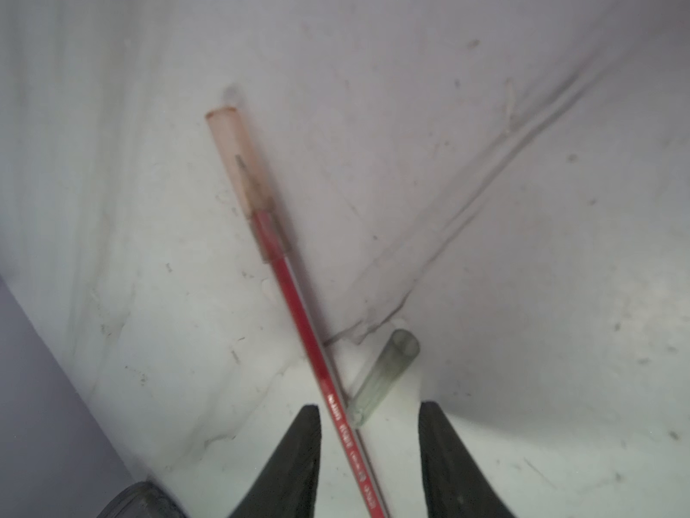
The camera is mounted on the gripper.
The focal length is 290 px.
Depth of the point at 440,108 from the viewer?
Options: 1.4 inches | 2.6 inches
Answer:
2.6 inches
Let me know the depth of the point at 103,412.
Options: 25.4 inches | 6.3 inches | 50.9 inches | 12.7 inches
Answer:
12.7 inches
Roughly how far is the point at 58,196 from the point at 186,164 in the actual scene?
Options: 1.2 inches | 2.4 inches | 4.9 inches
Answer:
4.9 inches
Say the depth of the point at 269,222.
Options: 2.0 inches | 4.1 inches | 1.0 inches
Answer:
4.1 inches
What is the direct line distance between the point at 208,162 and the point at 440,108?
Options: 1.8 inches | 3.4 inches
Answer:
3.4 inches
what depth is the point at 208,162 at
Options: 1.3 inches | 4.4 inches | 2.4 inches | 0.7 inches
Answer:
4.4 inches
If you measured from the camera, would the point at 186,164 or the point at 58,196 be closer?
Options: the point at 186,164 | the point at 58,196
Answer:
the point at 186,164
